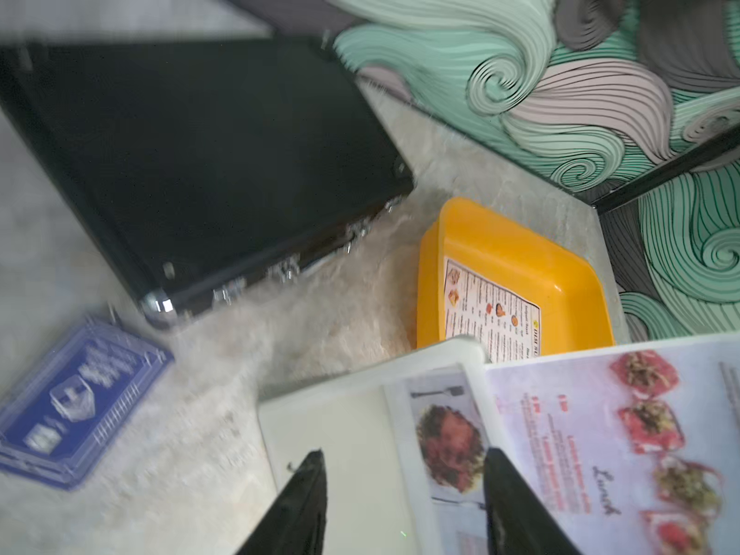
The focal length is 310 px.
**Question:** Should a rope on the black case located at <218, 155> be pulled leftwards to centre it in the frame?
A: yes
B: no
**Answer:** B

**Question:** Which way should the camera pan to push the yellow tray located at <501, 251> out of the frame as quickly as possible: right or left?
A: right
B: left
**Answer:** B

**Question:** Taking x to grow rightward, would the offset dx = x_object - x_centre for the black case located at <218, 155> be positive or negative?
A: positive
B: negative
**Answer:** B

